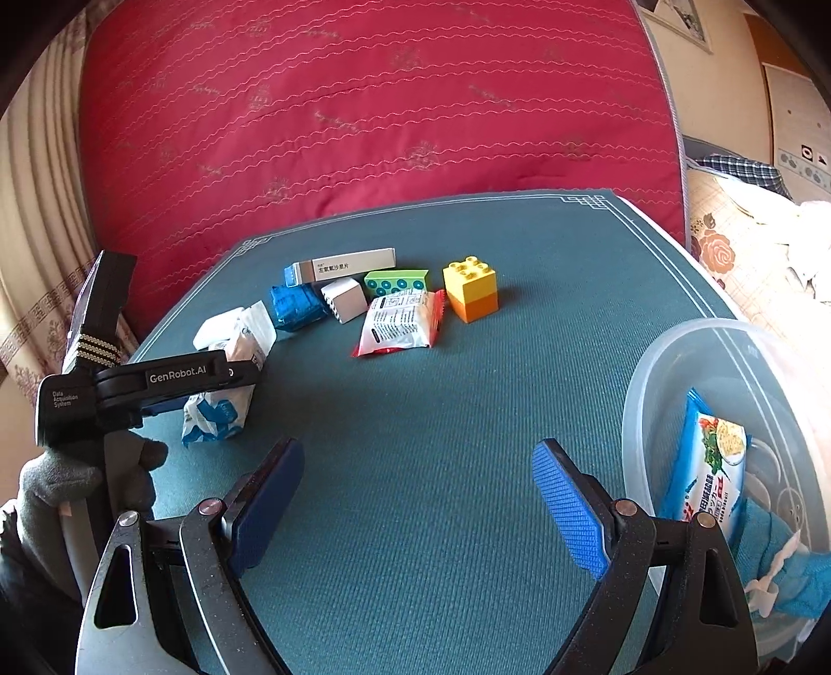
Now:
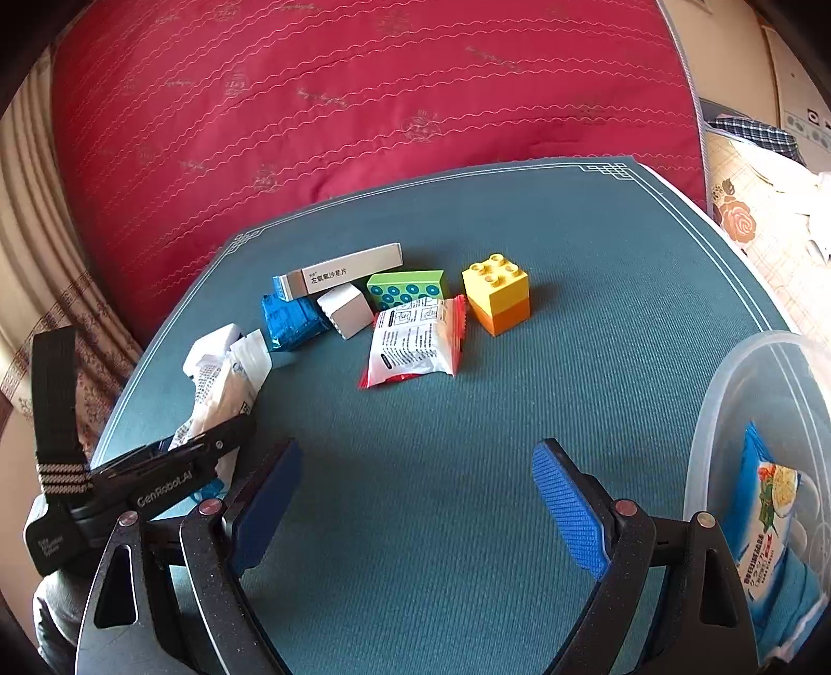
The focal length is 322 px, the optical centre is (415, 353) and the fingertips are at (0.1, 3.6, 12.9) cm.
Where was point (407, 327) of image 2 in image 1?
[395, 308]
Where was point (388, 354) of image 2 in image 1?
[378, 329]
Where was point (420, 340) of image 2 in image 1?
[404, 317]
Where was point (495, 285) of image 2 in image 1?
[467, 278]
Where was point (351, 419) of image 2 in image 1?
[343, 383]
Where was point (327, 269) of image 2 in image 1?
[333, 262]
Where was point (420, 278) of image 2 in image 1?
[409, 275]
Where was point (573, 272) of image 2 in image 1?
[540, 280]
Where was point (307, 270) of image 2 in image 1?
[316, 261]
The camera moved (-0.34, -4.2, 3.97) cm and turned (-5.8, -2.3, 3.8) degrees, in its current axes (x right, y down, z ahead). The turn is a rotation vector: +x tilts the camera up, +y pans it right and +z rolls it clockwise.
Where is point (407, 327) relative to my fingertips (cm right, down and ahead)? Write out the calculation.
In image 1: (395, 308)
Lens distortion: small
With the camera's turn undone = (395, 308) rotated by (5.8, 2.3, -3.8) degrees = (404, 275)
Disparity in y = 275 − 327 = -52 px
Pixels from centre = 275 − 353 = -78 px
Depth = (focal length × move down − pixels from centre × move ahead) / disparity = (322 × (-4.2) − (-78) × 3.97) / (-52) = (-1352.4 − (-309.66)) / (-52) = -1042.74 / (-52) = 20.1 cm
Right of the camera = (x − centre x) × depth / focal length = (407 − 415) × 20.1 / 322 = -0.5 cm
Down from the camera = (y − centre y) × depth / focal length = (327 − 353) × 20.1 / 322 = -1.6 cm
Offset = (right, down, depth) − fingertips = (-0.5, -1.6, 20.1) − (0.1, 3.6, 12.9) = (-0.6, -5.2, 7.2) cm
Between the fingers? no
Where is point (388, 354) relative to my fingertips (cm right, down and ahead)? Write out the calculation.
In image 1: (378, 329)
Lens distortion: small
With the camera's turn undone = (378, 329) rotated by (5.8, 2.3, -3.8) degrees = (388, 298)
Disparity in y = 298 − 354 = -56 px
Pixels from centre = 298 − 353 = -55 px
Depth = (focal length × move down − pixels from centre × move ahead) / disparity = (322 × (-4.2) − (-55) × 3.97) / (-56) = (-1352.4 − (-218.35)) / (-56) = -1134.05 / (-56) = 20.3 cm
Right of the camera = (x − centre x) × depth / focal length = (388 − 415) × 20.3 / 322 = -1.7 cm
Down from the camera = (y − centre y) × depth / focal length = (354 − 353) × 20.3 / 322 = 0.1 cm
Offset = (right, down, depth) − fingertips = (-1.7, 0.1, 20.3) − (0.1, 3.6, 12.9) = (-1.8, -3.5, 7.4) cm
Between the fingers? no
